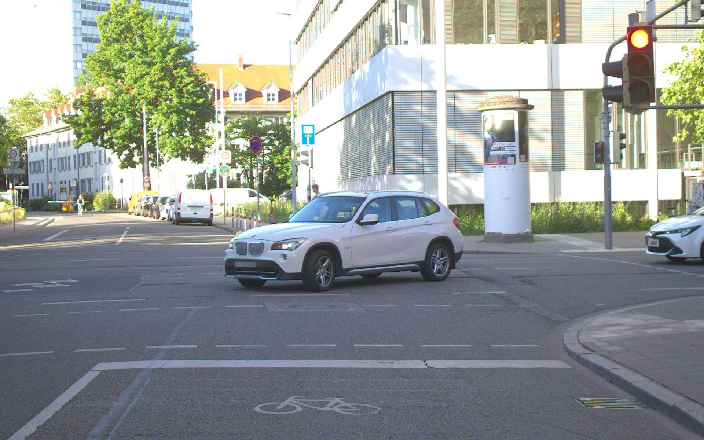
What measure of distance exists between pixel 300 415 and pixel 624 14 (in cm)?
4147

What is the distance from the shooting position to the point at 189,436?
8054 millimetres

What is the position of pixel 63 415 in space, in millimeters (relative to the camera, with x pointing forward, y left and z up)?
(8939, 2033, -1412)

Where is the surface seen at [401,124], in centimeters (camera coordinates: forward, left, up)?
(4740, -196, 343)

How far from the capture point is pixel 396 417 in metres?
8.85

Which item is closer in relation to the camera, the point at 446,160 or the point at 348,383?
the point at 348,383

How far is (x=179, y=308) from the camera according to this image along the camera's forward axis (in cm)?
1690

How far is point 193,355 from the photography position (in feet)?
39.5

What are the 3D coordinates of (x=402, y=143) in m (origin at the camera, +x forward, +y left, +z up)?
(47.53, -2.00, 2.70)

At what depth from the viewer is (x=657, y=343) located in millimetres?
12603

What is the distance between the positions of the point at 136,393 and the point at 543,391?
3276 mm

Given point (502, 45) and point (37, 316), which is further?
point (502, 45)

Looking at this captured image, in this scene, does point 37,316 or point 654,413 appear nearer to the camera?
point 654,413

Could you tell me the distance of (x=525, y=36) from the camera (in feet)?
156

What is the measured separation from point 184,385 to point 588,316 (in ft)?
23.1

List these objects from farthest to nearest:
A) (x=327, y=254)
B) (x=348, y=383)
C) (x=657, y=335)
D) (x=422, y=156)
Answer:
(x=422, y=156)
(x=327, y=254)
(x=657, y=335)
(x=348, y=383)

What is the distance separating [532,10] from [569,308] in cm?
3776

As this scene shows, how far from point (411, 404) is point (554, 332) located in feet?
16.7

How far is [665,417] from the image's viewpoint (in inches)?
360

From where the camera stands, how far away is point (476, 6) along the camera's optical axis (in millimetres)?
52157

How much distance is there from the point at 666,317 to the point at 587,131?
33.3 metres

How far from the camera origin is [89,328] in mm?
14918

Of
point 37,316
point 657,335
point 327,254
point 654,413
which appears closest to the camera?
point 654,413
